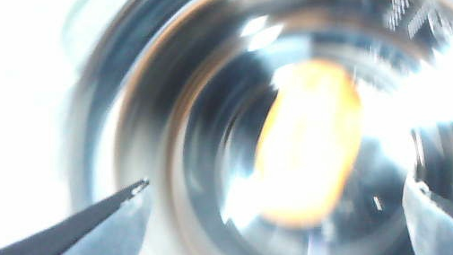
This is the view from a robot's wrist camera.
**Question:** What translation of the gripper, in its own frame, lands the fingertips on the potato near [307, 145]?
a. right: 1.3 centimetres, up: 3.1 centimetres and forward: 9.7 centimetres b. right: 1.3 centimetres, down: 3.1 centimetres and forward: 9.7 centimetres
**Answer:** b

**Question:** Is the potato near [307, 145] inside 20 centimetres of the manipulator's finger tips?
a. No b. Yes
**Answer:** b

